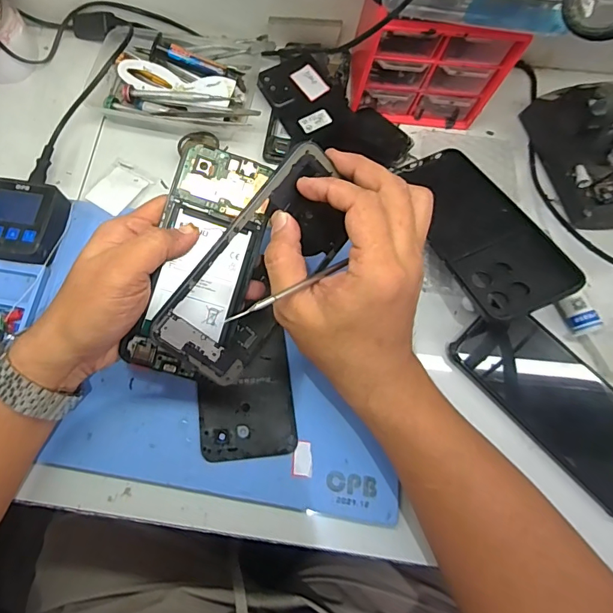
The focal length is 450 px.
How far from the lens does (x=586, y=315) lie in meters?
0.413

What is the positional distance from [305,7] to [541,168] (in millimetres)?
287

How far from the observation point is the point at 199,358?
30.0 centimetres

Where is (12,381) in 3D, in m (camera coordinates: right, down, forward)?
(-0.186, 0.047, 0.268)

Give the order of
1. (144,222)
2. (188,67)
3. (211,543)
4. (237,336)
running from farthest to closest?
(211,543)
(188,67)
(237,336)
(144,222)

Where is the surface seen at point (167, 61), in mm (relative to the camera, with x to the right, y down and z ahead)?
(-145, -254, 418)

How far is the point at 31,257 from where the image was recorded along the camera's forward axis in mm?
345

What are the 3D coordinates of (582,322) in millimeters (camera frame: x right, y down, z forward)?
(223, 8, 415)

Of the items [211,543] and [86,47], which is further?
[211,543]

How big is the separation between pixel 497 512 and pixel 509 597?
0.045 m

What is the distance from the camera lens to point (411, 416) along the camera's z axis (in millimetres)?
298

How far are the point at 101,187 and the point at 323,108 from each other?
0.776ft

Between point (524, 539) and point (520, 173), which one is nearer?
point (524, 539)

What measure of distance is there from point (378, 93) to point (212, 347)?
0.986 feet

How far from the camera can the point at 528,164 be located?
46.7 cm

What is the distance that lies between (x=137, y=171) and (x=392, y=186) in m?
0.264

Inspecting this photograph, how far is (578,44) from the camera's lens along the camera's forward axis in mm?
489

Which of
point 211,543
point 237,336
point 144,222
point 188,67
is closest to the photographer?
point 144,222

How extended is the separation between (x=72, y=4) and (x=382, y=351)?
0.487 metres

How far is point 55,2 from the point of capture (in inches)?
16.31

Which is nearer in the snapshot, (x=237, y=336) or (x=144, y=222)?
(x=144, y=222)

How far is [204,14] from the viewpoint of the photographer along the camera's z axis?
44.3 cm

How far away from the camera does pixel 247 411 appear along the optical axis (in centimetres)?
36.5
